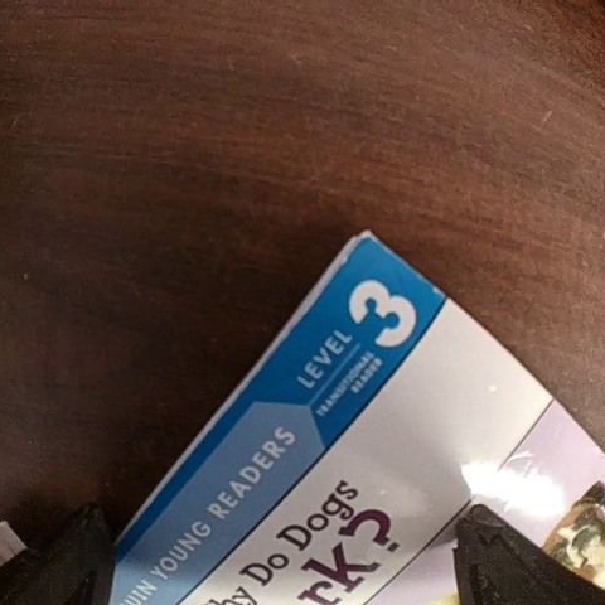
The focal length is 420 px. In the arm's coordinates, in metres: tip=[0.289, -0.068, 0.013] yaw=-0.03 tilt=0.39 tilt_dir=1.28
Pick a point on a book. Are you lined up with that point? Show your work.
Book: at (383, 419)
Where the gripper would land: (284, 535)
Offset right in the image ≈ 0.021 m
Offset up in the image ≈ 0.031 m
Image right, in the arm's axes = (cos(yaw), sin(yaw)) = (cos(-0.03), sin(-0.03)) = (1.000, -0.030)
Image up, in the arm's axes = (-sin(yaw), cos(yaw)) = (0.030, 1.000)
Move = offset right × image right + offset up × image up = 0.021 × (1.000, -0.030) + 0.031 × (0.030, 1.000) = (0.022, 0.030) m
Goal = tip + move = (0.289, -0.068) + (0.022, 0.030) = (0.311, -0.038) m
Distance to move = √(0.022² + 0.030²) = 0.037 m
Lined up (within 0.02 m)? 0.037 ≥ 0.02, so no
